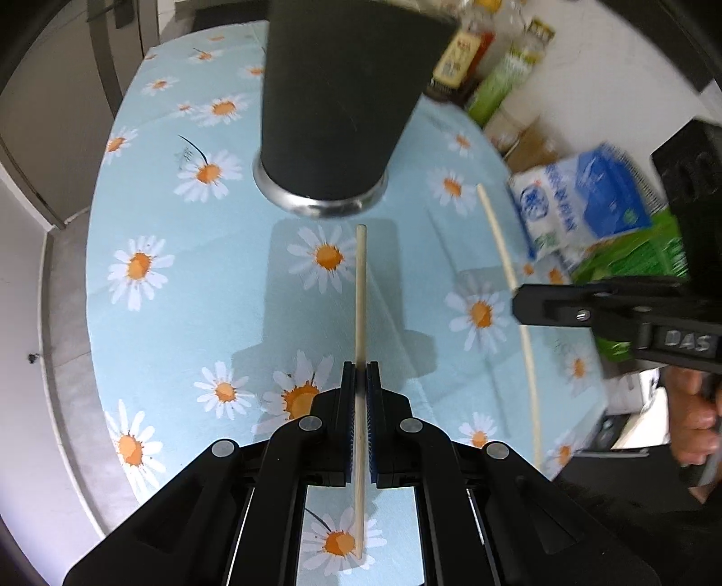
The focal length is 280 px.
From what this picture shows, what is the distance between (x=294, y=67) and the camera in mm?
101

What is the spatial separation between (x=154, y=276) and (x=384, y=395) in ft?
0.586

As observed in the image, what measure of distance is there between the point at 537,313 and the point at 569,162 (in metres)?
0.242

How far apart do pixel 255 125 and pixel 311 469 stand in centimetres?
29.0

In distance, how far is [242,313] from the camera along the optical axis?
17.2 centimetres

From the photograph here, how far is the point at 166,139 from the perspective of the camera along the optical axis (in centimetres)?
19.5

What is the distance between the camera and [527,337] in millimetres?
228

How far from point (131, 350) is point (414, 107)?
249 millimetres

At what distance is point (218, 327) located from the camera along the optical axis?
0.164 metres

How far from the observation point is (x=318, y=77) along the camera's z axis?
104mm

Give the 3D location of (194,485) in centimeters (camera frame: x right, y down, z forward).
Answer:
(-4.3, 4.7, 5.0)

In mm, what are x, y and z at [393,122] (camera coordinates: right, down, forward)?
(19, -109, 145)

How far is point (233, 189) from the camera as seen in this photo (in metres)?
0.197

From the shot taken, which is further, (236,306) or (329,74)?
(236,306)

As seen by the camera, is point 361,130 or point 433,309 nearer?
point 361,130

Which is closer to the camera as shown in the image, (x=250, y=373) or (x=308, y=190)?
(x=250, y=373)

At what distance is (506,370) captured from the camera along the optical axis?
8.29 inches

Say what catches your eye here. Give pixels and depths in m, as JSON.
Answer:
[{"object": "tablecloth", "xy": [149, 342], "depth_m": 0.147}]
